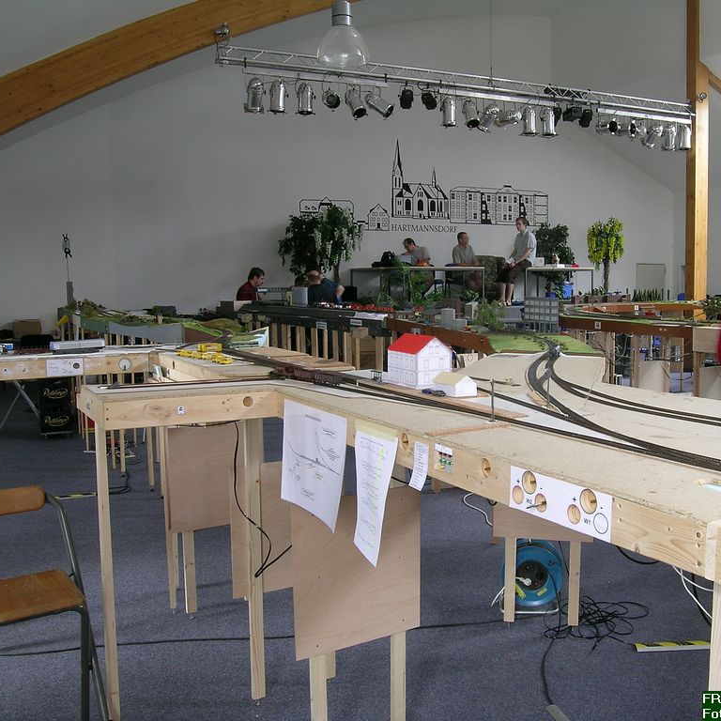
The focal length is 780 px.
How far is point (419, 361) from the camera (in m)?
2.662
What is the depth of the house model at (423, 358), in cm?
273.5
